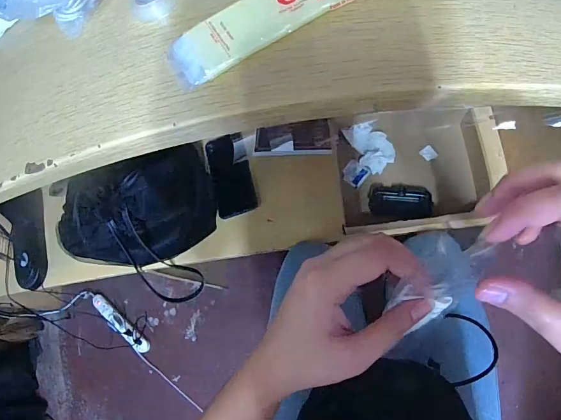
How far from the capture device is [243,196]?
0.75 meters

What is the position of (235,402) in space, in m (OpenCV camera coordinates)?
(-0.038, 0.138, 0.262)

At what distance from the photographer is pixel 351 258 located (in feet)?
0.78

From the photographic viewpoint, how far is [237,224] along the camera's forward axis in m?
0.74

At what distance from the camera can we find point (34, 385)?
1.33m

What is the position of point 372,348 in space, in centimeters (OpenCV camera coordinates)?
(5.5, 8.5, 22.5)

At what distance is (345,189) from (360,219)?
62 millimetres

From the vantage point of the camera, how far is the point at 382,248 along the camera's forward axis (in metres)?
0.23

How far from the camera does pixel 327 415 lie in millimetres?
370

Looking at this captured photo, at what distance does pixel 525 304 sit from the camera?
0.16 meters

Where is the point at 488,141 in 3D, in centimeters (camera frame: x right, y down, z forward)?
(40.5, -15.0, 69.4)

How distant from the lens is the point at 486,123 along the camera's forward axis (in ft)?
2.33

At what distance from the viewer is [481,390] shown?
450 mm
